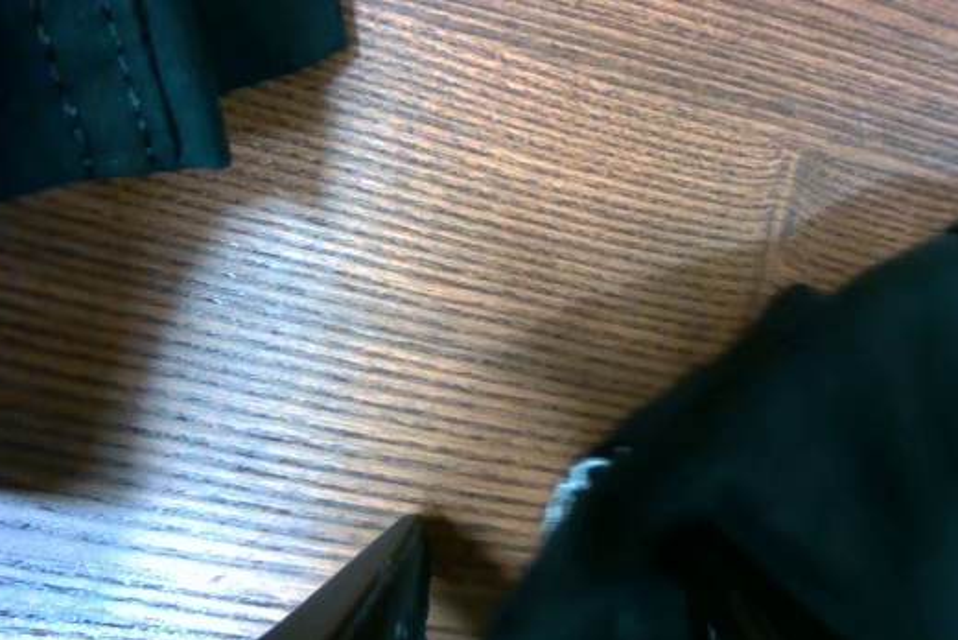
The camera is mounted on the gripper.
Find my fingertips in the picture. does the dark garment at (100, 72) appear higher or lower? Higher.
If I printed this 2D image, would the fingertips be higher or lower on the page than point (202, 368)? Lower.
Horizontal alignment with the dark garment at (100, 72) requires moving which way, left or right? Left.
